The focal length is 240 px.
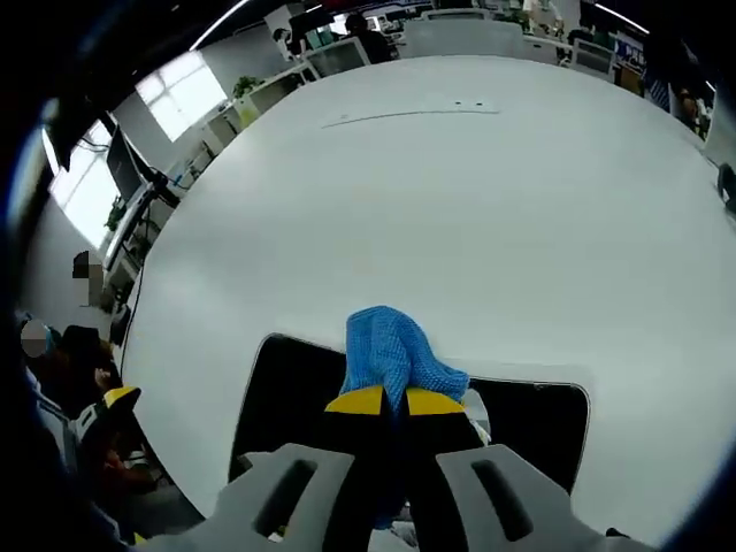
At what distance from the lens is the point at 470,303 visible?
0.150 metres

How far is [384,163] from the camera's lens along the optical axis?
25.3 centimetres

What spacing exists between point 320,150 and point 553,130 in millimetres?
348

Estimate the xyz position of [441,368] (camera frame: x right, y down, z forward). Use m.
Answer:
(0.030, 0.043, 0.109)

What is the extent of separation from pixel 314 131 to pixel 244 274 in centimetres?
30.7

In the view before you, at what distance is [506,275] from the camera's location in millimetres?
152

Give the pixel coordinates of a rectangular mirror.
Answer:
(288, 391)

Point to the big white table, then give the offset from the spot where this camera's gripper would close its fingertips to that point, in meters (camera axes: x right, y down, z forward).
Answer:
(461, 207), offset (0.059, -0.118, 0.065)

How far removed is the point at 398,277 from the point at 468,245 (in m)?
0.058

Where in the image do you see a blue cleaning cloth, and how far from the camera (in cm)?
(389, 358), 10.9 cm

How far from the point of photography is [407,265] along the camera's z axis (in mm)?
178

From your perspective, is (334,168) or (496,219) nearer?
(496,219)

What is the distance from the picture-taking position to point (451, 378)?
106 millimetres

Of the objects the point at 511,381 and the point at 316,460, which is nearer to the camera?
the point at 316,460

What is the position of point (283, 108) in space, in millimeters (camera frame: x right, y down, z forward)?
(-316, -565, 602)

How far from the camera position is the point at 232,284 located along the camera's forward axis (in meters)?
0.225

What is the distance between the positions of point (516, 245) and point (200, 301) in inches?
12.92

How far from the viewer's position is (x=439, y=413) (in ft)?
0.263

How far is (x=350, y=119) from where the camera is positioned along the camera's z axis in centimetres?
35.8

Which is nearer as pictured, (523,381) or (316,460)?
(316,460)
